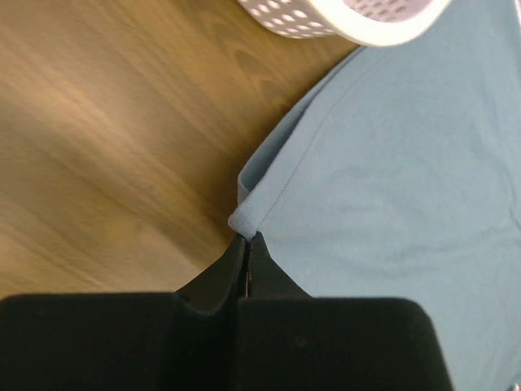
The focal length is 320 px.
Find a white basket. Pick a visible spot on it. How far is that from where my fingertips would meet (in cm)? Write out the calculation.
Where the fingertips would meet: at (248, 239), depth ≈ 14.9 cm
White basket: at (368, 22), depth ≈ 15.4 cm
Ahead = object depth − fingertip depth = 15.4 − 14.9 = 0.5 cm
Right of the fingertips ≈ 5.8 cm
Down from the fingertips ≈ -10.5 cm
Straight-line distance = √(ahead² + right² + down²) = √(0.5² + 5.8² + (-10.5)²) = 12.0 cm
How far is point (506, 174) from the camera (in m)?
0.374
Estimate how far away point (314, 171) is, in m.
0.244
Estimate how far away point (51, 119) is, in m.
0.168
